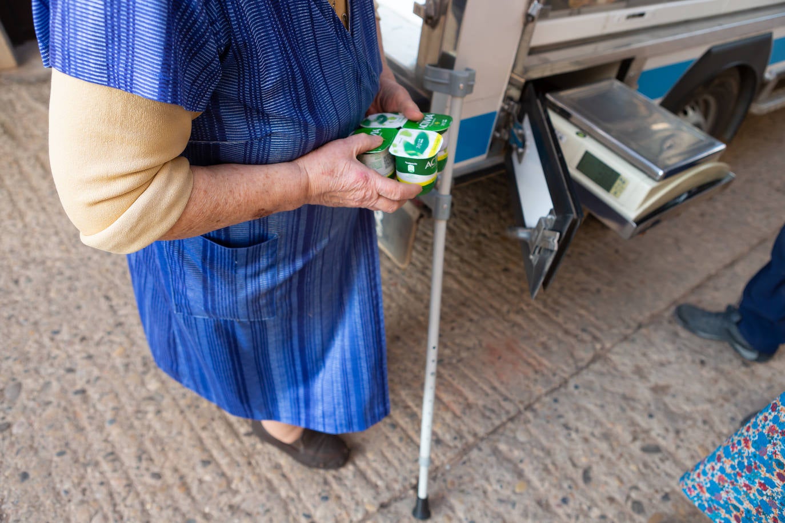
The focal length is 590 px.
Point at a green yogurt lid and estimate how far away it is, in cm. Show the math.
Position in the image: (416, 144)
Opposite edges: (390, 146), (441, 143)
Apparent size = sqrt((441 - 390)**2 + (146 - 143)**2) = 51 px
Real size ~ 7.0 cm
Depth = focal length * real size / apparent size = 590 * 7.0 / 51 = 81.0 cm
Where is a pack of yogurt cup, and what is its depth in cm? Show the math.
Position in the image: (407, 147)
Opposite edges: (353, 133), (446, 156)
Apparent size = sqrt((446 - 353)**2 + (156 - 133)**2) = 96 px
Real size ~ 13.2 cm
Depth = focal length * real size / apparent size = 590 * 13.2 / 96 = 81.1 cm
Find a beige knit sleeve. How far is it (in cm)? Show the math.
Position in the image: (117, 163)
Opposite edges: (81, 80), (151, 241)
Apparent size = sqrt((151 - 81)**2 + (241 - 80)**2) = 176 px
Real size ~ 17.8 cm
Depth = focal length * real size / apparent size = 590 * 17.8 / 176 = 59.7 cm
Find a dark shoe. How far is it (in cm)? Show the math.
Position in the image: (309, 447)
Opposite edges: (251, 429), (348, 457)
Apparent size = sqrt((348 - 251)**2 + (457 - 429)**2) = 101 px
Real size ~ 20.0 cm
Depth = focal length * real size / apparent size = 590 * 20.0 / 101 = 116.8 cm
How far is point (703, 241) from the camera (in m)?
1.836
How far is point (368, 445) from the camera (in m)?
1.236
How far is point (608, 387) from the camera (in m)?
1.392
